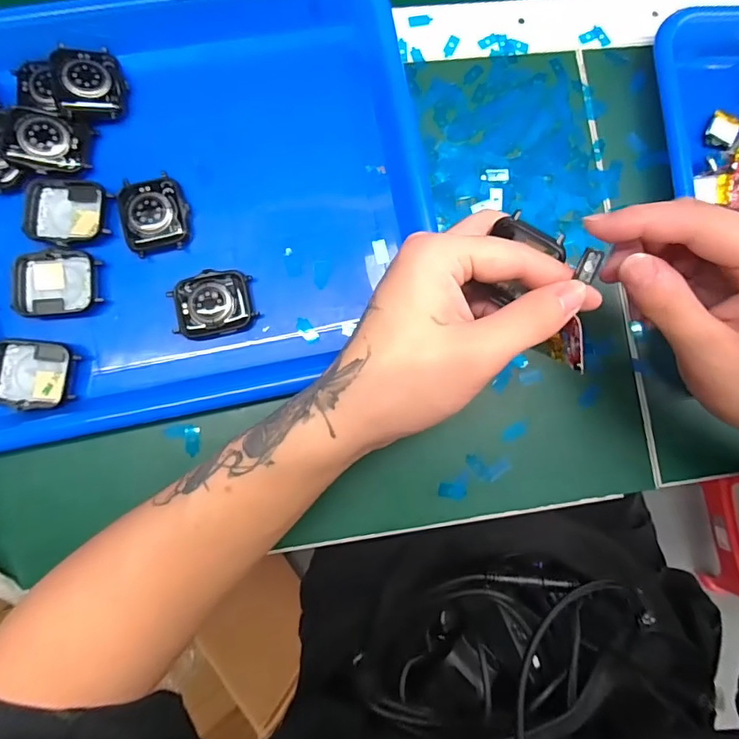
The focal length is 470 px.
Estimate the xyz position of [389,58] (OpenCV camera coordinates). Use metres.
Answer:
(0.013, -0.191, 0.271)

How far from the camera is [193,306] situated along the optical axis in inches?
11.13

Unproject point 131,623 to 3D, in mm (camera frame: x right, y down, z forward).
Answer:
(-104, 111, 231)

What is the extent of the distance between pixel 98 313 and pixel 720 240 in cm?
32.5

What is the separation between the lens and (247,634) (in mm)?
965

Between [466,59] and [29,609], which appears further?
[466,59]

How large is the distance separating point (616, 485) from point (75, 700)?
0.297 metres

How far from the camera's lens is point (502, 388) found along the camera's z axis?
0.292 metres

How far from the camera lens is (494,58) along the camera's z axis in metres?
0.298

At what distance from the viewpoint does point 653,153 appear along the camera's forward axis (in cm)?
29.0

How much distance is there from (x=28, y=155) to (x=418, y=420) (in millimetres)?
274

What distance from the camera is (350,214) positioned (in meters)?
0.296

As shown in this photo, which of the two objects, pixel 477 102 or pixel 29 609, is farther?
pixel 477 102

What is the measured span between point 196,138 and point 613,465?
33.4 centimetres

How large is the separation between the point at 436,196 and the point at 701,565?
3.358 ft

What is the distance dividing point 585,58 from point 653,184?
10.2 centimetres

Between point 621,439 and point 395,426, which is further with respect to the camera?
point 621,439

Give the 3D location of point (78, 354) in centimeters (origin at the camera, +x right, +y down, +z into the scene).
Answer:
(-16.7, -1.1, 28.9)

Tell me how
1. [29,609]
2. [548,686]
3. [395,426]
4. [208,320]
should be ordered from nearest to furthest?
1. [395,426]
2. [29,609]
3. [208,320]
4. [548,686]

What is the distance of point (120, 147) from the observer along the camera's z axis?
292mm

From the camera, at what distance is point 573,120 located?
296 millimetres

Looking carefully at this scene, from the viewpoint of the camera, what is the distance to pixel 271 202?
29.7cm

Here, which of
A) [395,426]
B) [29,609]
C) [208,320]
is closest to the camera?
[395,426]
